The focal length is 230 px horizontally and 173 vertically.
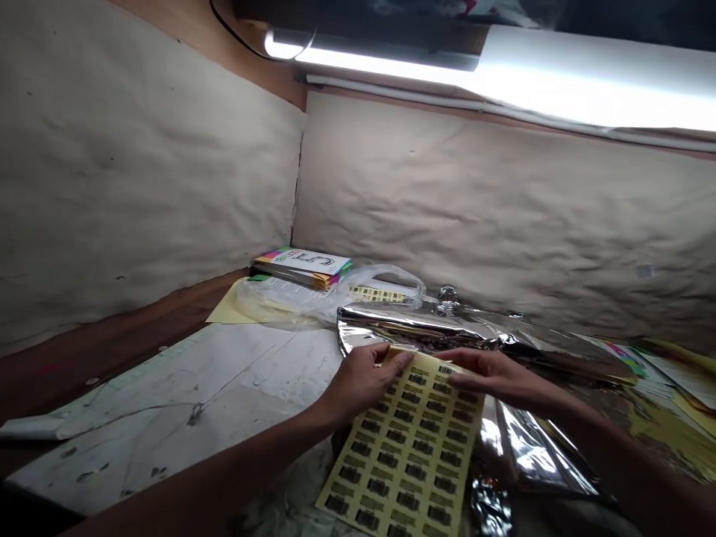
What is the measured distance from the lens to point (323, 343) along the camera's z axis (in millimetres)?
439

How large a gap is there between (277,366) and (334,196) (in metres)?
0.504

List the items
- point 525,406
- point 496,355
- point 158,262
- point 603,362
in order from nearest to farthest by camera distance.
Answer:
point 525,406 → point 496,355 → point 158,262 → point 603,362

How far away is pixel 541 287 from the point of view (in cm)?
54.8

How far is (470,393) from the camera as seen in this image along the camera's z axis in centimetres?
27.4

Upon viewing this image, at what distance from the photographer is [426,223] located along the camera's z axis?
21.94 inches

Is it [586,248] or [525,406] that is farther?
[586,248]

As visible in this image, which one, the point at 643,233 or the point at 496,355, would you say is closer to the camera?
the point at 496,355

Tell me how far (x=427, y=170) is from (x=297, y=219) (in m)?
0.387

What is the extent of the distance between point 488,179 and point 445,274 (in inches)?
12.45

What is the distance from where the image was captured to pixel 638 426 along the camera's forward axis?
1.107 feet

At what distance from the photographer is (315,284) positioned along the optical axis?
58.6 cm

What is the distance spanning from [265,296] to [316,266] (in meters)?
0.141

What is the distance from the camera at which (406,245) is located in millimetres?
610

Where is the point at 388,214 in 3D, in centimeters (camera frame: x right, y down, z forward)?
(7.9, -17.9, 57.9)

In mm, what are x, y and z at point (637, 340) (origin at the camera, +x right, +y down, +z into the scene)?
(741, 252, 533)

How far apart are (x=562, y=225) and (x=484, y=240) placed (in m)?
0.162

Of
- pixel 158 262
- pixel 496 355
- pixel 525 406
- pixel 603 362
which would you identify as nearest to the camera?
pixel 525 406

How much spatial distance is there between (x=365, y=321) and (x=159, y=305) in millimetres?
367

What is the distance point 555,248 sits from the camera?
48.6 cm

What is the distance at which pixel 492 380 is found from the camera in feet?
0.840

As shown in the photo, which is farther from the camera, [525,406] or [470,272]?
[470,272]

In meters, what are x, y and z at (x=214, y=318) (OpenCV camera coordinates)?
(-0.261, 0.122, 0.467)
